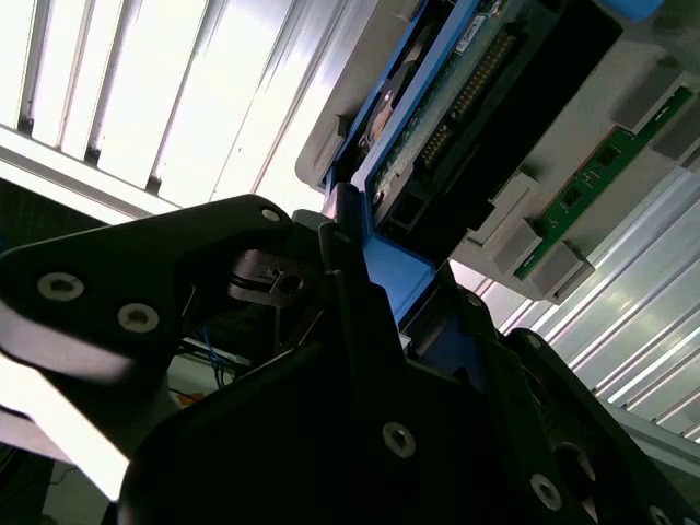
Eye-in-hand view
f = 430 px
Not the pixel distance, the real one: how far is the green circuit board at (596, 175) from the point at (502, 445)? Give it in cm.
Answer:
23.4 centimetres
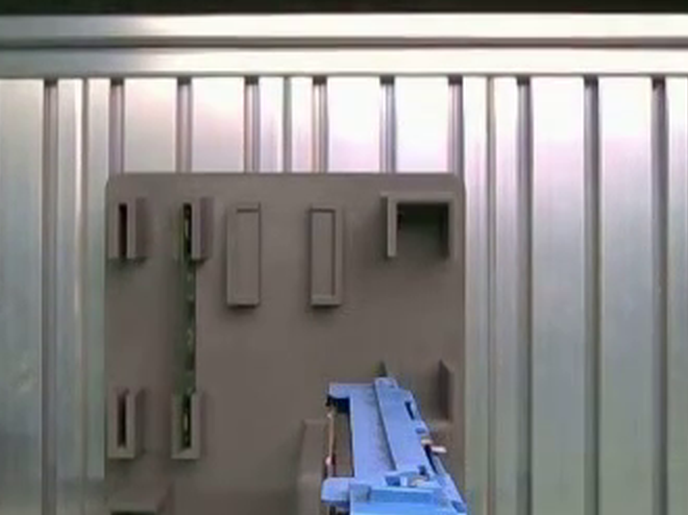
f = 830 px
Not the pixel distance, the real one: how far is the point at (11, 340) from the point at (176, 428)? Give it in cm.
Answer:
11.4 centimetres
